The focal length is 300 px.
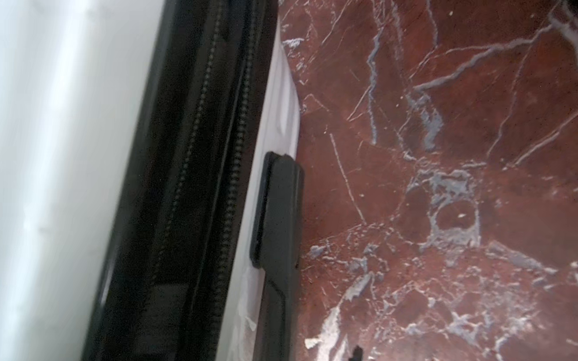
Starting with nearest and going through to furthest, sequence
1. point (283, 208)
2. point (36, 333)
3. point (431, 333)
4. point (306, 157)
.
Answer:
1. point (36, 333)
2. point (283, 208)
3. point (431, 333)
4. point (306, 157)

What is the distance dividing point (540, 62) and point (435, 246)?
0.11 metres

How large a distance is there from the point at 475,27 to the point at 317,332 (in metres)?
0.20

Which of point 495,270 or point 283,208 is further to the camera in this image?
point 495,270

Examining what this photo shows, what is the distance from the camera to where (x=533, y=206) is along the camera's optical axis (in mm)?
182

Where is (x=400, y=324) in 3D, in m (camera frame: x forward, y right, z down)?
(0.181, 0.065, 0.081)

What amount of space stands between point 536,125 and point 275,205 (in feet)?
0.53

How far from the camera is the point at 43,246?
0.05 m

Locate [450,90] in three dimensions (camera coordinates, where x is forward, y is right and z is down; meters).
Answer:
(0.203, 0.097, -0.050)

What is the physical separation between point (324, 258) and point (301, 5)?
0.567 ft

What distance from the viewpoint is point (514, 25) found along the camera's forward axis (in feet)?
0.67

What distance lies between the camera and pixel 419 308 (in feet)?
0.59

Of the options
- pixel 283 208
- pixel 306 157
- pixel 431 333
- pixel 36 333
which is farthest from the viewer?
pixel 306 157

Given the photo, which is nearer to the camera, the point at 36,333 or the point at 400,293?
the point at 36,333

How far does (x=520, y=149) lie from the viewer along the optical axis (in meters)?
0.19

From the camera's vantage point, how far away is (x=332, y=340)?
18.5cm

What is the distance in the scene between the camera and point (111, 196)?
60 mm

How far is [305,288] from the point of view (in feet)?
0.64

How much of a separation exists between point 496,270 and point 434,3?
158 millimetres

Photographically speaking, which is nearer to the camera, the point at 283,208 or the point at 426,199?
the point at 283,208

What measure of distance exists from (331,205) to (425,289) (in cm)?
7.2

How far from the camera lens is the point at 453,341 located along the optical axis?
175 mm

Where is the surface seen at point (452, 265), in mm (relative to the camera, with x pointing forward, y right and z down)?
(183, 93, 47)
